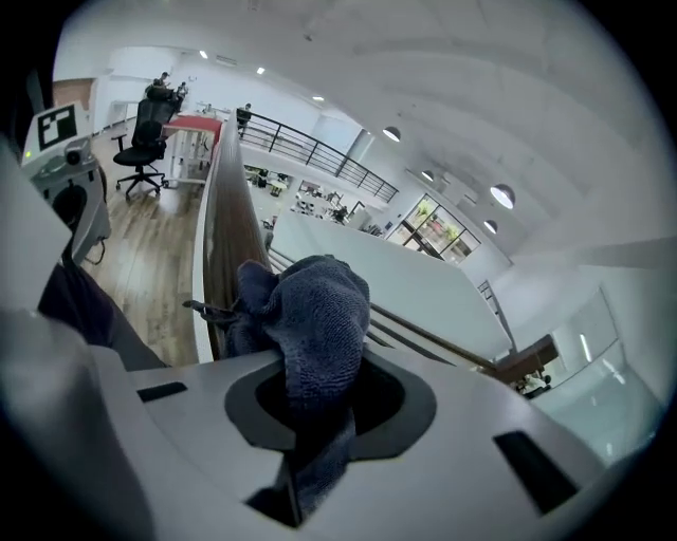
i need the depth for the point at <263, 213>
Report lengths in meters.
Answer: 6.585 meters
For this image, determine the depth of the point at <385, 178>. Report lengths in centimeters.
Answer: 626.9 centimeters
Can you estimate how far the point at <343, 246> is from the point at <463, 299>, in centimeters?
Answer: 144.9 centimeters
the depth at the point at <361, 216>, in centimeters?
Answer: 817.0 centimeters
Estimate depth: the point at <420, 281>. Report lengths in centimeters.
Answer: 133.5 centimeters
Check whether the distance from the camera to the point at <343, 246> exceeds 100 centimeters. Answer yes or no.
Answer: Yes
